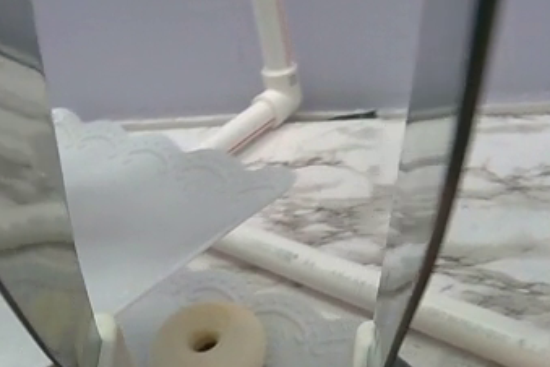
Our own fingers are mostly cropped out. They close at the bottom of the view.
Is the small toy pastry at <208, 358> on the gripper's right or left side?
Left

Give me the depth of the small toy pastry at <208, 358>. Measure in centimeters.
35.6 cm

